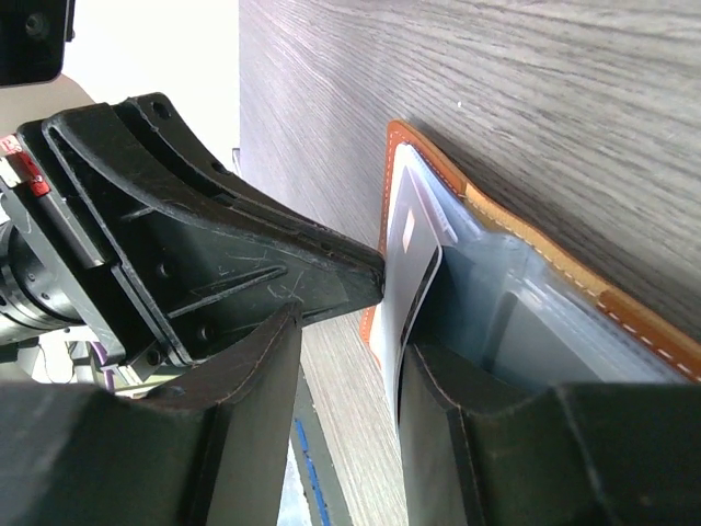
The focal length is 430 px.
Prompt: Is point column 250, row 42 nearer to the point the photo was taken from than point column 57, row 37?
Options: Yes | No
Response: No

Prompt: Distance of point column 665, row 113 from the lens?
Options: 0.07m | 0.16m
Response: 0.07m

Prompt: Which is closer to where the photo was taken from, point column 305, row 285 or point column 254, row 342?
Options: point column 254, row 342 | point column 305, row 285
Response: point column 254, row 342

Prompt: Depth to point column 14, row 349, please.
Options: 0.23m | 0.12m
Response: 0.23m

